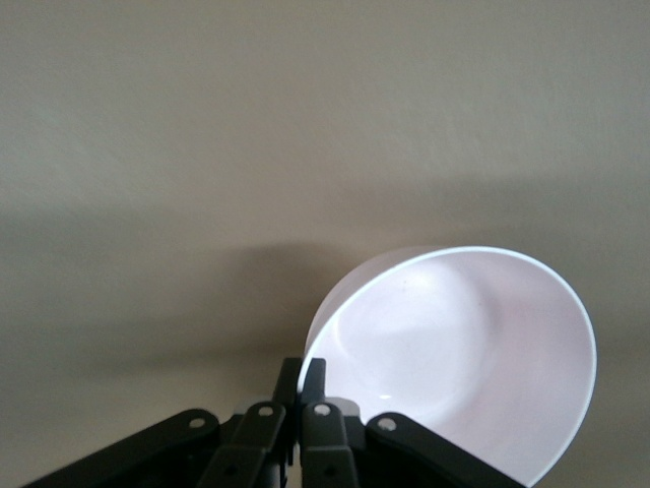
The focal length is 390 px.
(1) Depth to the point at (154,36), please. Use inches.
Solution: 9.1 in
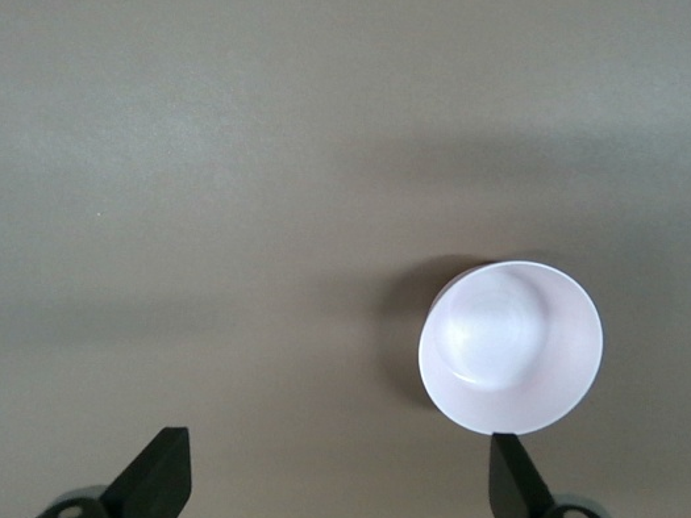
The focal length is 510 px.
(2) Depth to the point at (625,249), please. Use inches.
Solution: 13.9 in
